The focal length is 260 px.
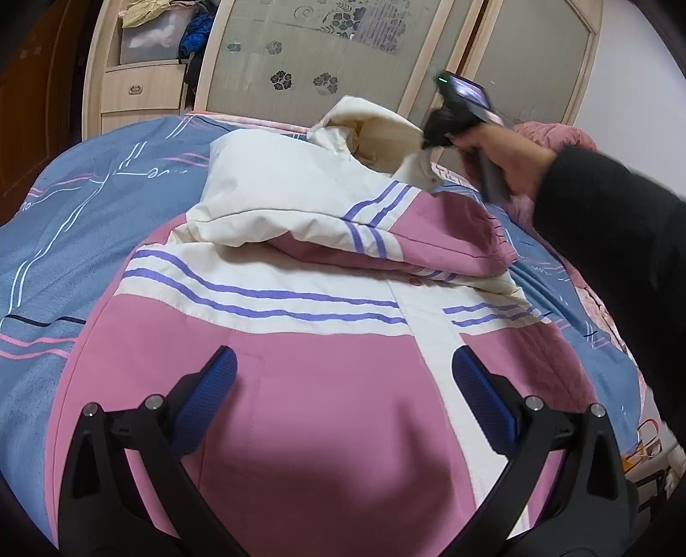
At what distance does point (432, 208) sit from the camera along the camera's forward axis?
1.185 ft

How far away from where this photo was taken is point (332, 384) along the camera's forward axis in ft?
0.508

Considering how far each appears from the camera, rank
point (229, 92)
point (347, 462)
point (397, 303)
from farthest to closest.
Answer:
point (229, 92)
point (397, 303)
point (347, 462)

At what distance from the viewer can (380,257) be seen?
0.250 m

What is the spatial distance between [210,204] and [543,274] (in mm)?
714

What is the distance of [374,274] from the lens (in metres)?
0.280

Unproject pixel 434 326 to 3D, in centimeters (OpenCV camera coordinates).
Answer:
(8.8, 5.2, 23.9)

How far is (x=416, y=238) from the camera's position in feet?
0.853

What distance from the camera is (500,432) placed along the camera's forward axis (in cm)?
6.4

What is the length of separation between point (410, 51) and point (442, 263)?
38.06 inches

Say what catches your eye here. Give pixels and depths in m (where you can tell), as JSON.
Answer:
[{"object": "blue striped quilt", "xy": [64, 240]}, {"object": "flowered wardrobe", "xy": [309, 56], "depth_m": 0.702}]

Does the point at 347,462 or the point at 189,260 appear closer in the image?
the point at 347,462

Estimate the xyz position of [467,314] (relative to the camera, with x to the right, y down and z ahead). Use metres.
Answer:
(0.141, 0.048, 0.275)

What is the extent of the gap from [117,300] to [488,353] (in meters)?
0.319

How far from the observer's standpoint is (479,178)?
0.932 ft

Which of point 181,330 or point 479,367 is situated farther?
point 181,330

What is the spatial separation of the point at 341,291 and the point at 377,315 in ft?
0.127

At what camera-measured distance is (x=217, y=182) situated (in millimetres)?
223
